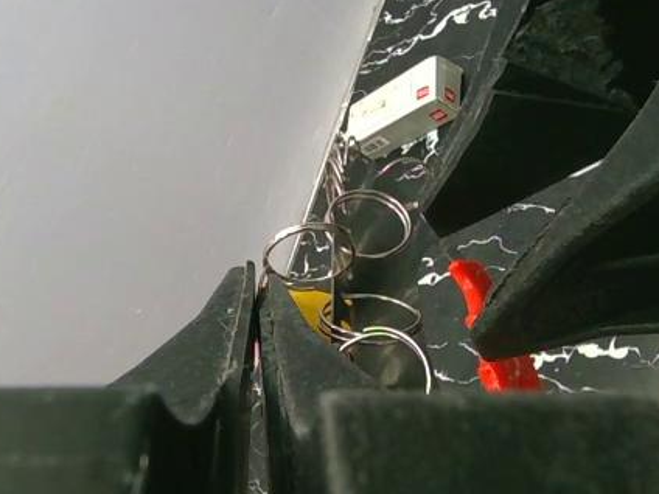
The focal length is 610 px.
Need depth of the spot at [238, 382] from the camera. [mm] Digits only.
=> 85
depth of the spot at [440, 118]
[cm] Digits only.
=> 55.3
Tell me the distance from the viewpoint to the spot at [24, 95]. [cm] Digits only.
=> 52.7
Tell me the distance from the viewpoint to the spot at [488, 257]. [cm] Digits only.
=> 46.2
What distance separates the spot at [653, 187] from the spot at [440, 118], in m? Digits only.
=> 0.455
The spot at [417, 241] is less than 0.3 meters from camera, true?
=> No.
